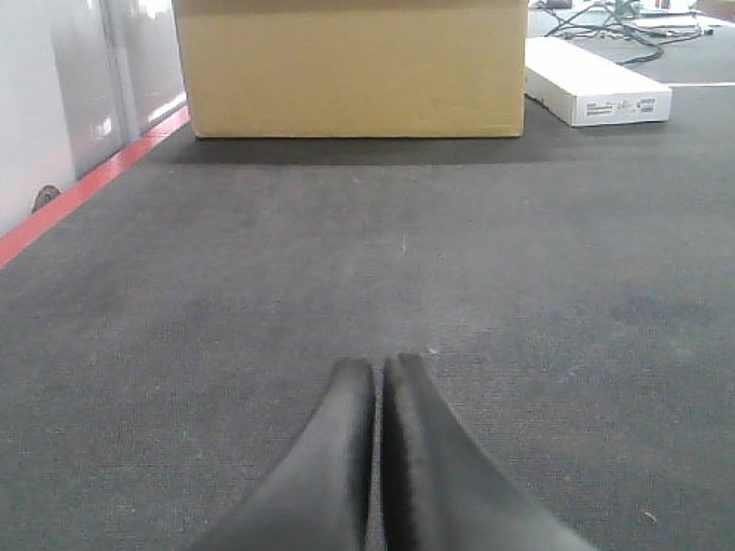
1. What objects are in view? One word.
Boxes
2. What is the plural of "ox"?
Oxen
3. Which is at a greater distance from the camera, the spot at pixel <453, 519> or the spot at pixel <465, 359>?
spot at pixel <465, 359>
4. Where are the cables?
The cables are behind the long white box, at the top right.
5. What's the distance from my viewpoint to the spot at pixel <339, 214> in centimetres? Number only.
72.6
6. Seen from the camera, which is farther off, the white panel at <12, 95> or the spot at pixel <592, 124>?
spot at pixel <592, 124>
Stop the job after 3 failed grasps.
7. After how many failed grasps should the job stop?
The job should stop after 3 failed grasps.
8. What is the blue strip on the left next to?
The strip on the left is red, not blue, and it runs along the bottom of a pale panel.
